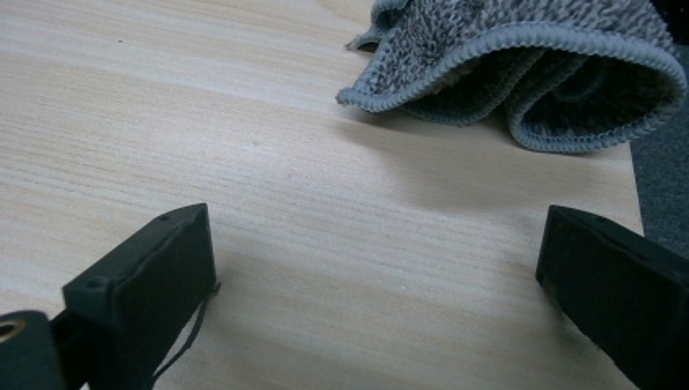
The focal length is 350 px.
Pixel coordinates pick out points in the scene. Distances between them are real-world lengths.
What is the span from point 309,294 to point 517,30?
82 mm

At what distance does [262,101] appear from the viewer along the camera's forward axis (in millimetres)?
127

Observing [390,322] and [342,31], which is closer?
[390,322]

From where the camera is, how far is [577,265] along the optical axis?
0.072m

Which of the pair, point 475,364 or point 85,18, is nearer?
point 475,364

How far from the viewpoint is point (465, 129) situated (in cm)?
12.1

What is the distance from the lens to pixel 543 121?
0.377 feet

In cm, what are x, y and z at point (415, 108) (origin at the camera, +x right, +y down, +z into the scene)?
(2.5, -3.0, 12.2)

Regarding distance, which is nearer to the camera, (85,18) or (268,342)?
(268,342)

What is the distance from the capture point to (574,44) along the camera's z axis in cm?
7.9

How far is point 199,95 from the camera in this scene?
0.422 ft

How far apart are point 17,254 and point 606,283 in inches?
5.76

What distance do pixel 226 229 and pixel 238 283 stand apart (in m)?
0.017

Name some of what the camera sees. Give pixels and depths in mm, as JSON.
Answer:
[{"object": "crumpled grey cloth", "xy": [528, 73], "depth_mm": 105}]

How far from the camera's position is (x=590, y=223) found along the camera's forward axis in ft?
0.234

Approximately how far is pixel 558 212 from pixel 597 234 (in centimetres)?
1.0

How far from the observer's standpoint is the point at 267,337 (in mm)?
90

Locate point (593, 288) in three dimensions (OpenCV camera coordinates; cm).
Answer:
(4.9, 1.8, 6.9)
